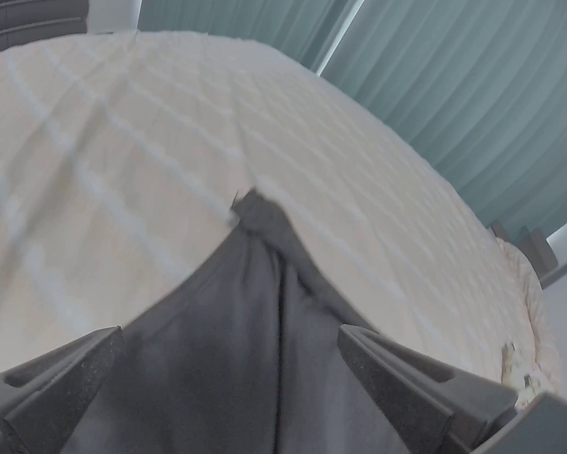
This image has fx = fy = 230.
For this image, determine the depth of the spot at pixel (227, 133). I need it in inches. 11.1 in
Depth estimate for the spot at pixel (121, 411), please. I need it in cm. 8.4 cm
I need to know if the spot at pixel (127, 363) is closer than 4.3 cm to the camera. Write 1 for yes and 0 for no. 0
